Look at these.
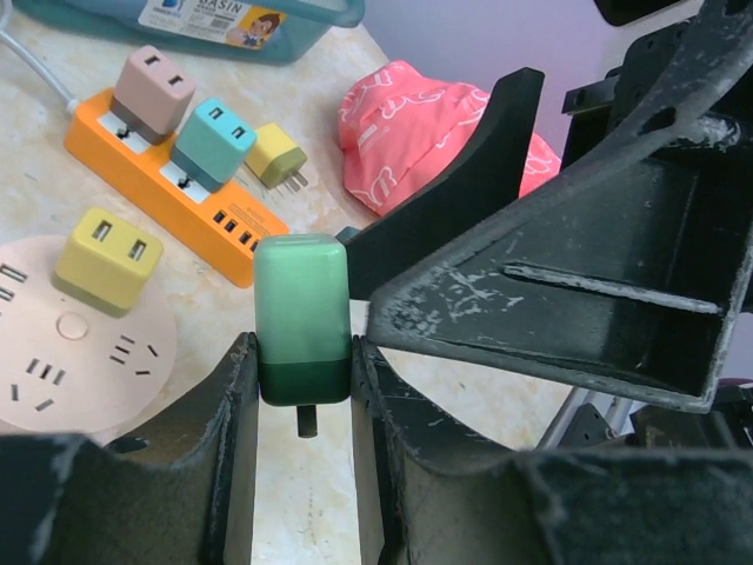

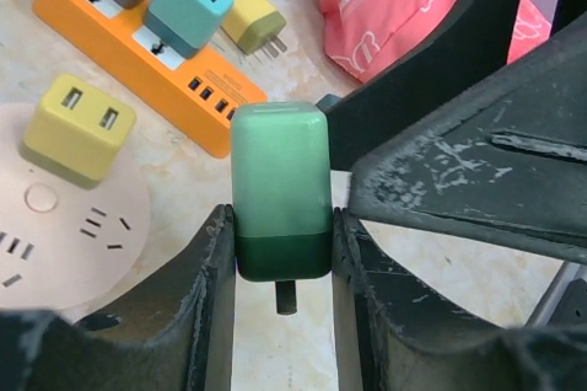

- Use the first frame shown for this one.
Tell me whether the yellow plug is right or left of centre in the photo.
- Left
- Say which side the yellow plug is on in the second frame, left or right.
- Left
